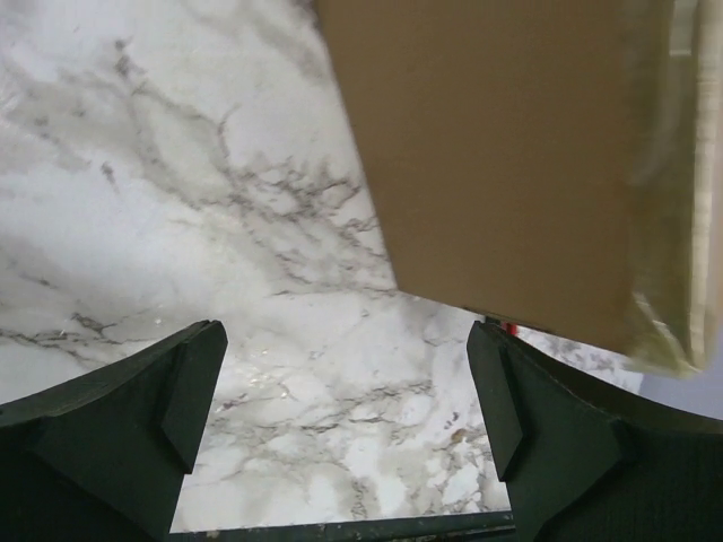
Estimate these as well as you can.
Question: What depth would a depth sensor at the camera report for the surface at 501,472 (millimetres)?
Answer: around 119 millimetres

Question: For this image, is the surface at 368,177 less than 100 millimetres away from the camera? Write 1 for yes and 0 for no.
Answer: 0

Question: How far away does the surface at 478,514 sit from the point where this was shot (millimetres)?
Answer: around 458 millimetres

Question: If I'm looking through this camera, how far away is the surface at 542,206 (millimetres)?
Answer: around 199 millimetres

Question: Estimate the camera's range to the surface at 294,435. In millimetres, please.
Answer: around 284 millimetres

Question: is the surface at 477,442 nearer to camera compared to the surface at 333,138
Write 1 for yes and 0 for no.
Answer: 0

